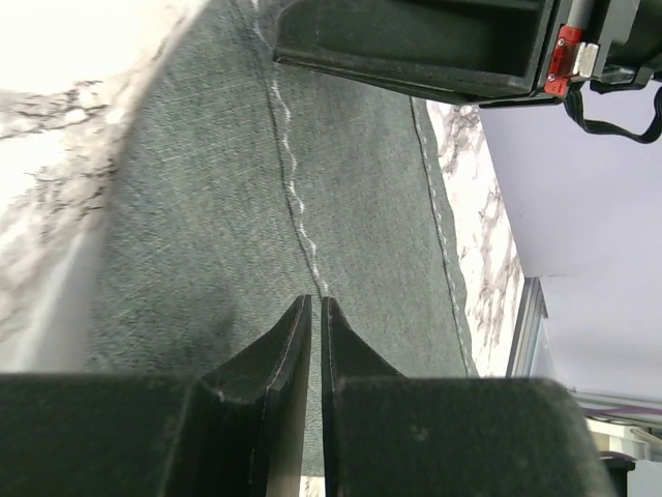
Input: How much lateral travel brings the tool tip in line with the cloth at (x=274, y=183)? A rough figure will do.
Output: left by 2 cm
Input: How far forward of the tool tip is the cloth, along the tool axis? A rough figure will do.
Output: about 6 cm
